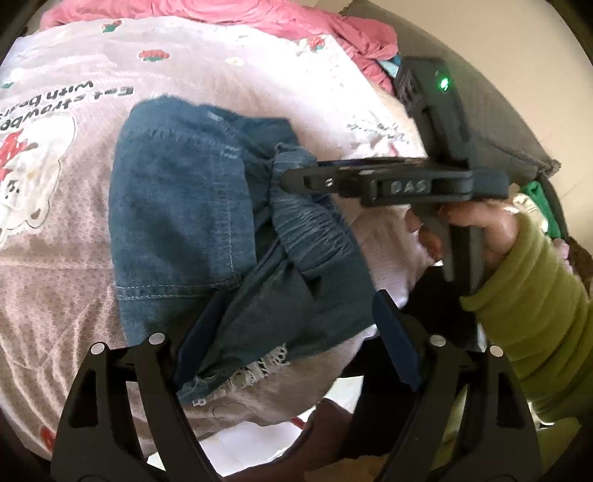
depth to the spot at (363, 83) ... 51 centimetres
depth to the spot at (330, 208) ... 18 centimetres
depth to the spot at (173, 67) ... 23 centimetres
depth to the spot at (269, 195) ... 16 centimetres
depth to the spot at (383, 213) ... 25 centimetres
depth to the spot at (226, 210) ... 13 centimetres
